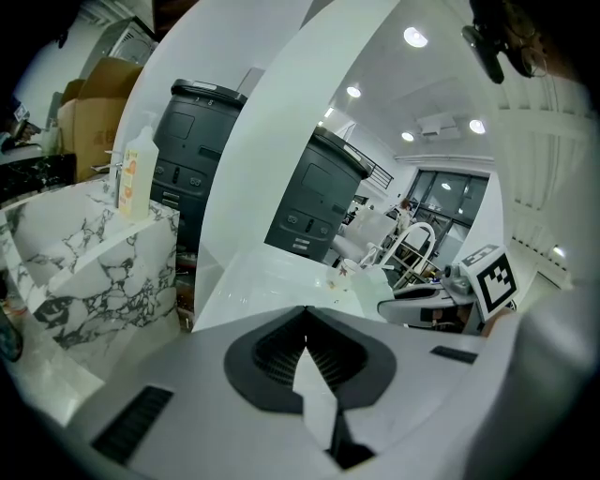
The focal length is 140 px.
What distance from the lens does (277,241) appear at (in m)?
0.788

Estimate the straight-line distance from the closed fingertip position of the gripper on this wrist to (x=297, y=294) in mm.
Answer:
267

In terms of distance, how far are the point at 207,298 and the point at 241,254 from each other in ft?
1.166

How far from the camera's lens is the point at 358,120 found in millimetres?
4528

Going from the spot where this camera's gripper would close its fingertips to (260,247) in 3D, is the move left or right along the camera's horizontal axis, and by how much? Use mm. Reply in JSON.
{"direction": "left", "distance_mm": 142}

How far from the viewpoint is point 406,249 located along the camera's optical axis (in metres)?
2.561

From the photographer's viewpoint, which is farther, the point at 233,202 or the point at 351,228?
the point at 351,228

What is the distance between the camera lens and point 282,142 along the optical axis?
348 millimetres

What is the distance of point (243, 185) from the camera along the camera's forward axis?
37.9 cm

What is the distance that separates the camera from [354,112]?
14.022 feet

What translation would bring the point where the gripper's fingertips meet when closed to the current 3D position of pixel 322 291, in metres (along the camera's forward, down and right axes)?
(0.314, 0.112, 0.053)

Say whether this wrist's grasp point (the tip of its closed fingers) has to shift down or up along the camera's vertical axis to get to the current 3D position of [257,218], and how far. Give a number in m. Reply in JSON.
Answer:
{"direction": "up", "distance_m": 0.114}

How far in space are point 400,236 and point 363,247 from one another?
946 millimetres

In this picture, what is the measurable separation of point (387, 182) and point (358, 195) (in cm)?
174.3

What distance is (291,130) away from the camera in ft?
1.108

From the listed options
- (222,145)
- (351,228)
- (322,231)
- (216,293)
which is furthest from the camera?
(351,228)

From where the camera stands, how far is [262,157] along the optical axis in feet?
1.169

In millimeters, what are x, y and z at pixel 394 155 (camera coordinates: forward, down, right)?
(5518, -3997, 4399)

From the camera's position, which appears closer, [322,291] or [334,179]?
[322,291]

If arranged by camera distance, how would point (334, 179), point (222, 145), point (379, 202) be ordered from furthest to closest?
1. point (379, 202)
2. point (334, 179)
3. point (222, 145)

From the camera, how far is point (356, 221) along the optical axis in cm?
158.1

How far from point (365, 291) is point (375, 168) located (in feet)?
23.765

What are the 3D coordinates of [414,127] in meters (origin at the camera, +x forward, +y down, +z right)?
(3.662, -4.175, 4.240)

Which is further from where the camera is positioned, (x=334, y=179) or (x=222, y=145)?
(x=334, y=179)

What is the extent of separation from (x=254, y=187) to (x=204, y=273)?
37.3 cm

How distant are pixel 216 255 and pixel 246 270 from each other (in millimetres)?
204

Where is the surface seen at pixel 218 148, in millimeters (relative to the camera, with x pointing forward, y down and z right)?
(568, -442, -411)
